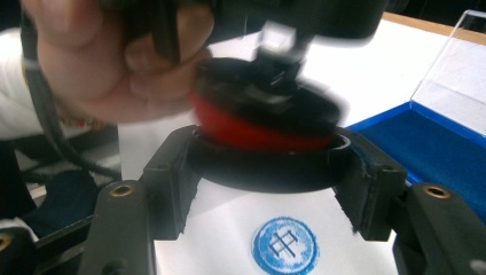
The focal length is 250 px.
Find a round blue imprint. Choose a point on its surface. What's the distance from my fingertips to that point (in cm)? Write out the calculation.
Where the fingertips would meet: at (262, 151), depth: about 11.2 cm
Round blue imprint: at (285, 249), depth: about 16.4 cm
Ahead = object depth - fingertip depth = 16.4 - 11.2 = 5.2 cm
Right of the fingertips: about 2.0 cm
Down from the fingertips: about 6.7 cm
Straight-line distance = sqrt(ahead^2 + right^2 + down^2) = sqrt(5.2^2 + 2.0^2 + 6.7^2) = 8.7 cm
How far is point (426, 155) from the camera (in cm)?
19.3
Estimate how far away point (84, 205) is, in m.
0.272
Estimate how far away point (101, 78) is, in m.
0.133
